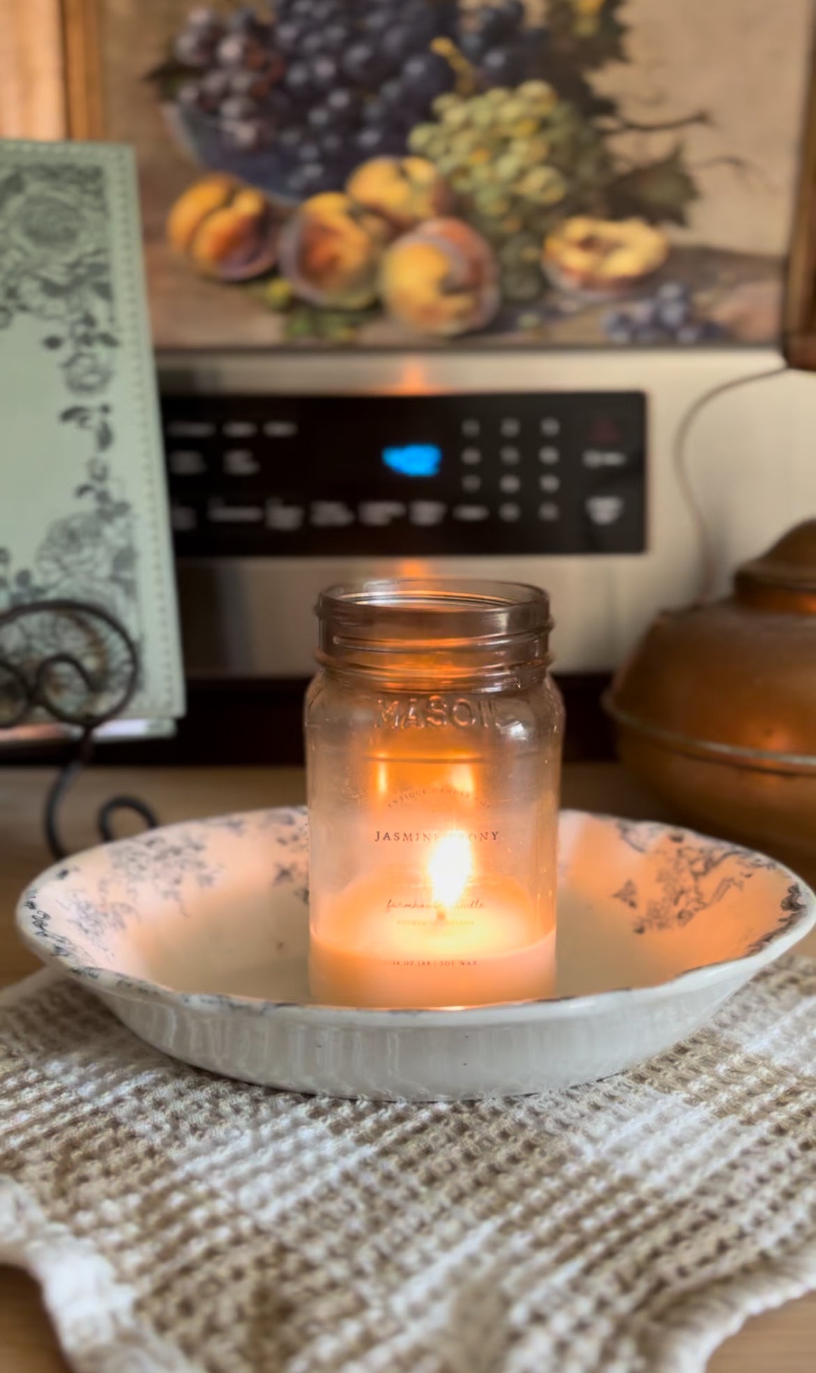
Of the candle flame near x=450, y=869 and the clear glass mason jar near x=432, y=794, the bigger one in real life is the clear glass mason jar.
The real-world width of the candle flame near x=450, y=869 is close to 14 millimetres.
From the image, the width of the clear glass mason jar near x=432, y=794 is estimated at 81 millimetres.
